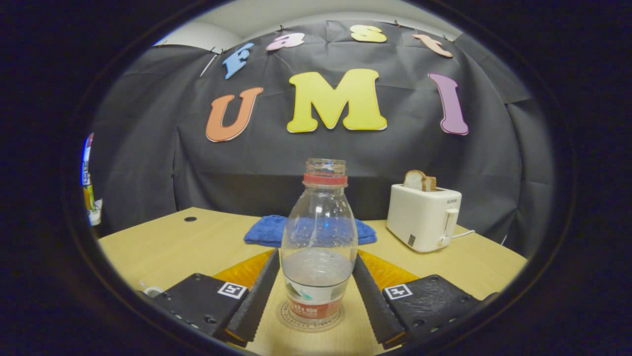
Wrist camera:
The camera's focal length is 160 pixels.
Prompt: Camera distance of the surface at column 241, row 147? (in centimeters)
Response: It's 60.7cm away.

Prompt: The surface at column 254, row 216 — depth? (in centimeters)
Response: 63.0cm, roughly.

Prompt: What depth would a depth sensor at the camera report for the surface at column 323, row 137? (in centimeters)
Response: 53.3cm or so.

